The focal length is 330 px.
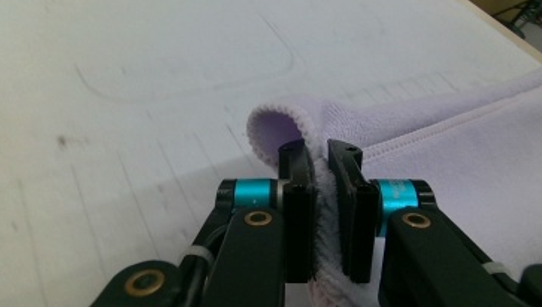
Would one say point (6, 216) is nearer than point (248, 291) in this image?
No

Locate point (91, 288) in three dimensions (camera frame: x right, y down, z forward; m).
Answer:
(-0.066, 0.050, 0.123)

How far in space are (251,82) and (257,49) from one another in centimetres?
3.9

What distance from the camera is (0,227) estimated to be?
0.13 metres

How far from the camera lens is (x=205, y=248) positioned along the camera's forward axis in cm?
7.1

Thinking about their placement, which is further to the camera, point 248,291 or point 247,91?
point 247,91

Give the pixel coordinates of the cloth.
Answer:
(478,158)

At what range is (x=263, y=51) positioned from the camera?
242 millimetres

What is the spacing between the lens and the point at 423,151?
177 millimetres

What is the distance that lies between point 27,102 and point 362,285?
177 mm

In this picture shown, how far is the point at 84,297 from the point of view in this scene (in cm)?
12.1

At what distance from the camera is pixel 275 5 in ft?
0.96

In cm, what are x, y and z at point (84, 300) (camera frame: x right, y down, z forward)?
(-6.8, 5.3, 12.0)

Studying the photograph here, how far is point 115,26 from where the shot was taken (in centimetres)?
21.9

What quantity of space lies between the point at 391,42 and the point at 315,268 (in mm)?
278

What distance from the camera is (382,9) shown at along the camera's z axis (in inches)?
13.71

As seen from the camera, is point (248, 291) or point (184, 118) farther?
point (184, 118)
